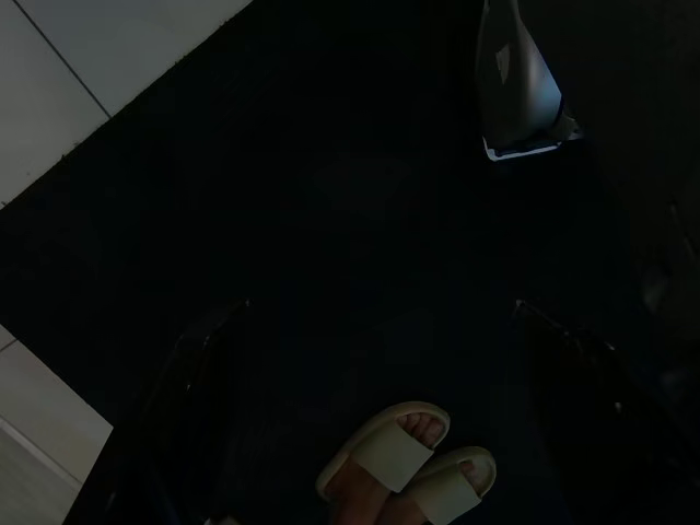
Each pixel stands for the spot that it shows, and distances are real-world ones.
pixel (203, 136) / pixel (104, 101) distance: 11 cm
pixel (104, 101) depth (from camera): 46 cm
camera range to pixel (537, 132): 28 cm
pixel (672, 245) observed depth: 10 cm
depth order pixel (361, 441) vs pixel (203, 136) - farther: pixel (361, 441)
